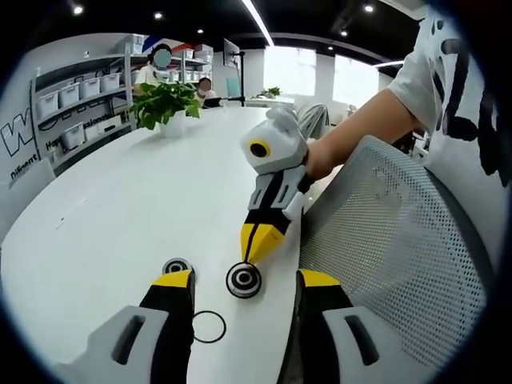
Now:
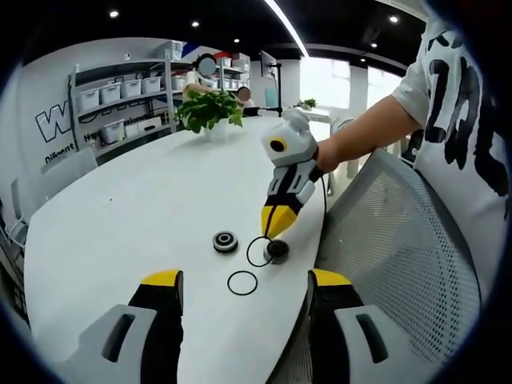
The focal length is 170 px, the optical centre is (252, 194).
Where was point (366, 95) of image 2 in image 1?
[333, 82]
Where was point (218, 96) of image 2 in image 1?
[173, 86]
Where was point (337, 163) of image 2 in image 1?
moved
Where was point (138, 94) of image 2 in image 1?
[97, 94]
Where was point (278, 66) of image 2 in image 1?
[241, 54]
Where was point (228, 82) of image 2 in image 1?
[190, 74]
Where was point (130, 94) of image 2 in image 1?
[88, 94]
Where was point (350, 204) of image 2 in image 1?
[334, 206]
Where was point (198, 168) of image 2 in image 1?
[149, 171]
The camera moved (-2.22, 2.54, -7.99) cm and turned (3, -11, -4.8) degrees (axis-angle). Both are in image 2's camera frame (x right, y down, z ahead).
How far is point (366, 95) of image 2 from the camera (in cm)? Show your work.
Same point in image 1: (333, 82)
Lens distortion: too large to triangulate
Depth by eye ≈ 360.7 cm
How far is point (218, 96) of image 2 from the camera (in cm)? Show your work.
Same point in image 1: (173, 86)
Lens distortion: too large to triangulate
Depth by eye ≈ 79.4 cm
